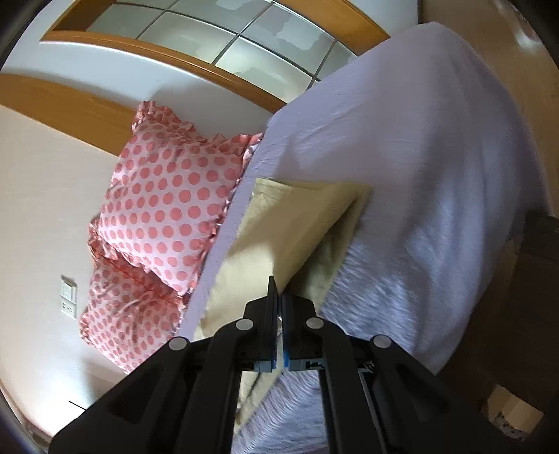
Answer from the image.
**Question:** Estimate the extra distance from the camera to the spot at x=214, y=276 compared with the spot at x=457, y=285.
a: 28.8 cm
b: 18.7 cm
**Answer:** a: 28.8 cm

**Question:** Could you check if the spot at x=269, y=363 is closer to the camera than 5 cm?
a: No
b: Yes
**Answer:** a: No

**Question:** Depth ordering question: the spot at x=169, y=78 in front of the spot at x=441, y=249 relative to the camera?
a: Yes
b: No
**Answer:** b: No

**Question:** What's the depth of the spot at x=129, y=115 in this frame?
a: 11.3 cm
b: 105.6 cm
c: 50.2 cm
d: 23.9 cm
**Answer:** c: 50.2 cm

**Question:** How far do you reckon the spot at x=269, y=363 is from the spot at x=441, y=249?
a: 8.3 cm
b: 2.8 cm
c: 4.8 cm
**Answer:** a: 8.3 cm

